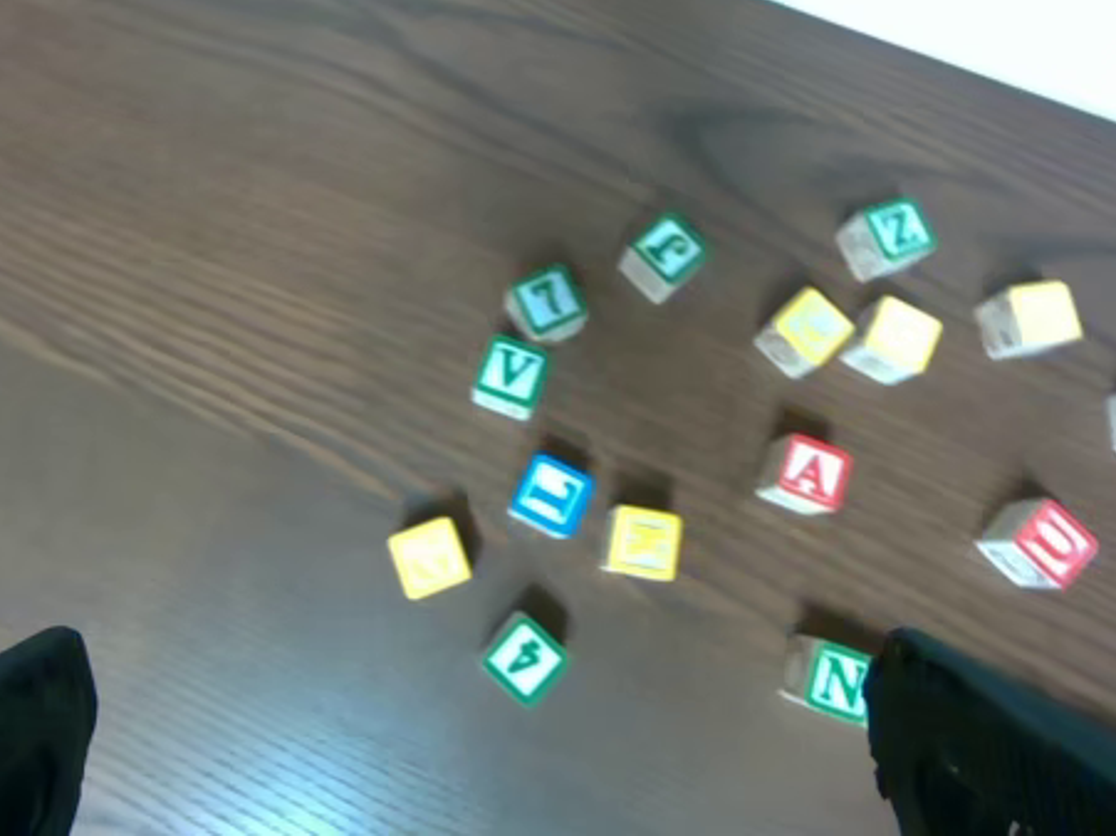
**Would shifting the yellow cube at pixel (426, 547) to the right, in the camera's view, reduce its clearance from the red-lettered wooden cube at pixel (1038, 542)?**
Yes.

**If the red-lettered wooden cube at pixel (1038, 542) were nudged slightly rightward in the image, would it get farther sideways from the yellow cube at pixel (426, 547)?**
Yes.

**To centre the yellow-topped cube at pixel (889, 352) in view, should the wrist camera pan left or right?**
Right.

